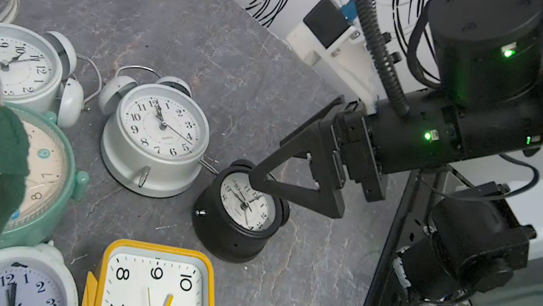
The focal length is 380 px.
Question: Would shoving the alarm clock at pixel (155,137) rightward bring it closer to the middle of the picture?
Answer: Yes.

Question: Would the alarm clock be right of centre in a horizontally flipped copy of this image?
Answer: Yes.

